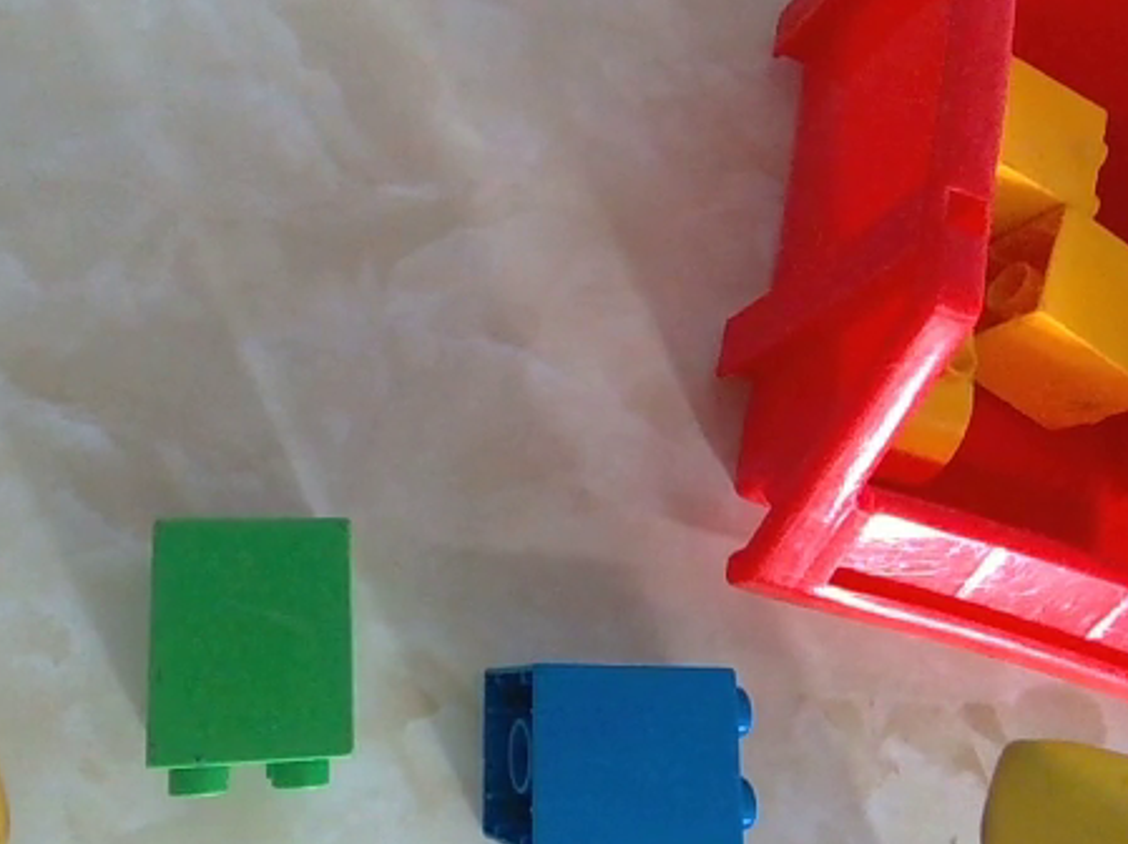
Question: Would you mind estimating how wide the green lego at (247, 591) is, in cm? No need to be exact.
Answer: 3 centimeters

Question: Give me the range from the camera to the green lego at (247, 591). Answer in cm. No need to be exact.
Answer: 16 centimeters

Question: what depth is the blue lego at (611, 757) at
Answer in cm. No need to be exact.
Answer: 17 centimeters

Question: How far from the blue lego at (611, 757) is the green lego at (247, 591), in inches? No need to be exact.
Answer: 3 inches

